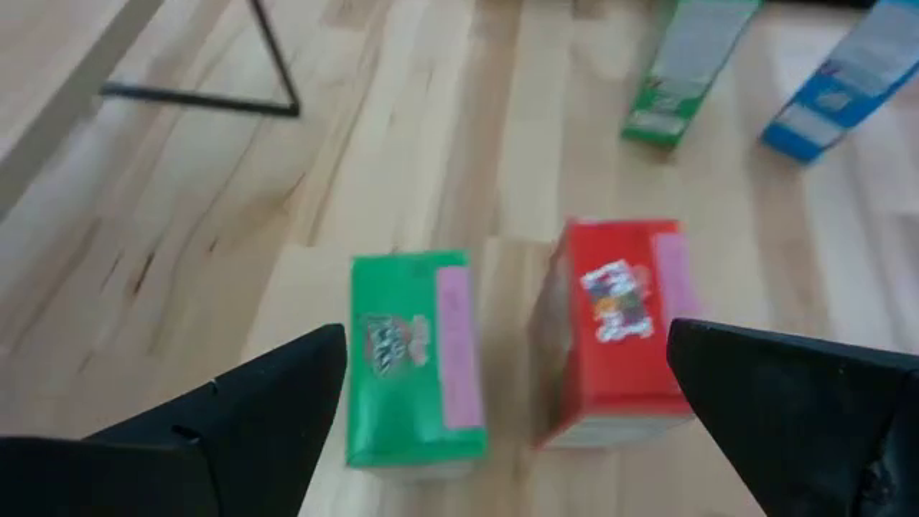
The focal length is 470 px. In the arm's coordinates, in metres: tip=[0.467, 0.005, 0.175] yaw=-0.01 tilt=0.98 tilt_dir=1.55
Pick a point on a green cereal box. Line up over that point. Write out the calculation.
Green cereal box: at (417, 418)
Spot straight below the gripper: (481, 490)
Offset right in the image ~ -0.024 m
Offset up in the image ~ -0.003 m
Image right, in the arm's axes = (cos(yaw), sin(yaw)) = (cos(-0.01), sin(-0.01)) = (1.000, -0.010)
Image up, in the arm's axes = (-sin(yaw), cos(yaw)) = (0.010, 1.000)
Move = offset right * image right + offset up * image up = -0.024 * (1.000, -0.010) + (-0.003) * (0.010, 1.000) = (-0.024, -0.003) m
Target = tip + move = (0.467, 0.005) + (-0.024, -0.003) = (0.443, 0.002) m
Length of the move = sqrt((-0.024)**2 + (-0.003)**2) = 0.024 m
Already lined up (within 0.02 m)? 0.024 >= 0.02, so no
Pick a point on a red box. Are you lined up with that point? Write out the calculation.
Red box: at (618, 289)
Spot straight below the gripper: (481, 490)
Offset right in the image ~ 0.045 m
Offset up in the image ~ 0.039 m
Image right, in the arm's axes = (cos(yaw), sin(yaw)) = (cos(-0.01), sin(-0.01)) = (1.000, -0.010)
Image up, in the arm's axes = (-sin(yaw), cos(yaw)) = (0.010, 1.000)
Move = offset right * image right + offset up * image up = 0.045 * (1.000, -0.010) + 0.039 * (0.010, 1.000) = (0.045, 0.039) m
Target = tip + move = (0.467, 0.005) + (0.045, 0.039) = (0.512, 0.044) m
Length of the move = sqrt(0.045**2 + 0.039**2) = 0.060 m
Lined up (within 0.02 m)? 0.060 >= 0.02, so no
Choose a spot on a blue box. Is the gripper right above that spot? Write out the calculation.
Blue box: at (869, 65)
Spot straight below the gripper: (481, 490)
Offset right in the image ~ 0.241 m
Offset up in the image ~ 0.219 m
Image right, in the arm's axes = (cos(yaw), sin(yaw)) = (cos(-0.01), sin(-0.01)) = (1.000, -0.010)
Image up, in the arm's axes = (-sin(yaw), cos(yaw)) = (0.010, 1.000)
Move = offset right * image right + offset up * image up = 0.241 * (1.000, -0.010) + 0.219 * (0.010, 1.000) = (0.243, 0.217) m
Target = tip + move = (0.467, 0.005) + (0.243, 0.217) = (0.710, 0.222) m
Length of the move = sqrt(0.243**2 + 0.217**2) = 0.326 m
Lined up (within 0.02 m)? 0.326 >= 0.02, so no
